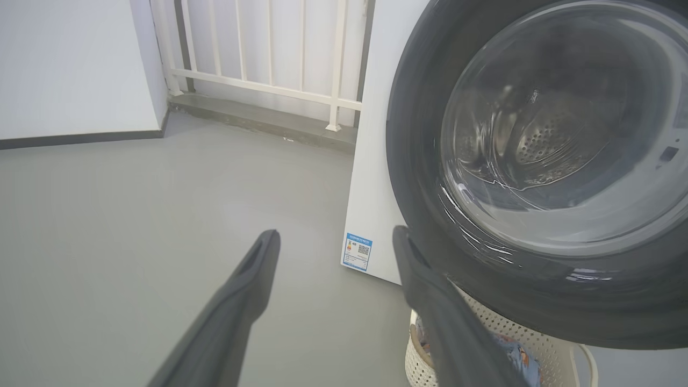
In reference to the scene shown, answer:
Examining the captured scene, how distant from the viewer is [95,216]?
79.5 cm

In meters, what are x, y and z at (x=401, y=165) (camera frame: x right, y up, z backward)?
(0.107, 0.039, -0.475)

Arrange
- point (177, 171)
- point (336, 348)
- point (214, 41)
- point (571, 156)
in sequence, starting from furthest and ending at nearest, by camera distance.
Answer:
point (214, 41) > point (177, 171) > point (336, 348) > point (571, 156)

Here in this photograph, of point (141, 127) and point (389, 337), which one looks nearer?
point (389, 337)

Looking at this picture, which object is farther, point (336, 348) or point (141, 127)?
point (141, 127)

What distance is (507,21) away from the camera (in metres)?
0.354

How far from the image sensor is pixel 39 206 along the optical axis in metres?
0.808

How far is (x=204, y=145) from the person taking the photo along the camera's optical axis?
127.1cm

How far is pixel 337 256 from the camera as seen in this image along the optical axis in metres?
0.750

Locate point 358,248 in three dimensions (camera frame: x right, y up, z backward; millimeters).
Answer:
(42, -147, -651)

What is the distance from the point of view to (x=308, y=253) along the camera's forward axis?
0.750 m

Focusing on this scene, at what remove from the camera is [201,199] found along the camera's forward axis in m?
0.916

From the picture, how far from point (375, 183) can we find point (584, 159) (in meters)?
0.353

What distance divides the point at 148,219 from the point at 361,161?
0.704 meters

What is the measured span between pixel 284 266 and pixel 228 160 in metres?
0.653

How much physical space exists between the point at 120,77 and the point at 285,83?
0.714 m

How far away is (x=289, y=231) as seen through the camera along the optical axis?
818 mm

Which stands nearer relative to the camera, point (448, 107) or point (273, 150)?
point (448, 107)

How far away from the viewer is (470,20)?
348mm

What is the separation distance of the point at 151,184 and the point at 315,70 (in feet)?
2.807

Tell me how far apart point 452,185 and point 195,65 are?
1.577 m

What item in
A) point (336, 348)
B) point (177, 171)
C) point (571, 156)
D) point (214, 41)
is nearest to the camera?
point (571, 156)

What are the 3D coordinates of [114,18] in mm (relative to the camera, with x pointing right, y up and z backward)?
(-892, 671, -1007)
